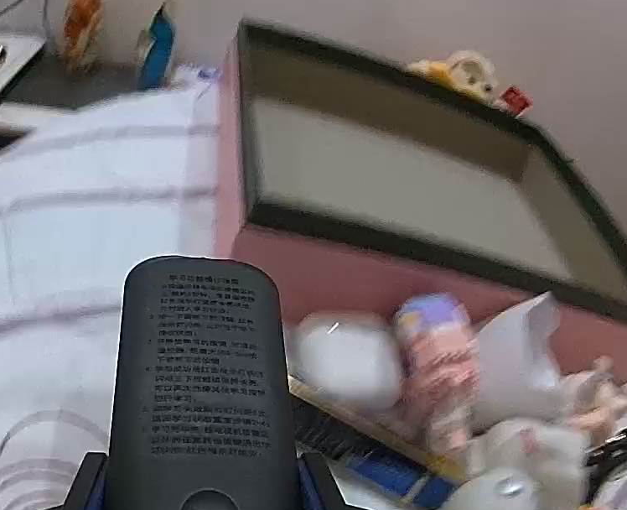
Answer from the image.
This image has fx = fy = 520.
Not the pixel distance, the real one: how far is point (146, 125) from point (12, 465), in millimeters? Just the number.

229

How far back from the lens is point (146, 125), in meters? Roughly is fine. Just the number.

0.30

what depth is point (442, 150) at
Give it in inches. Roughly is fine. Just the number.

17

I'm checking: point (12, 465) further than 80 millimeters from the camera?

Yes

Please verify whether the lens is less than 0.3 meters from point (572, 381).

Yes

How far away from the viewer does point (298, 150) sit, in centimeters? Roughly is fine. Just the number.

34

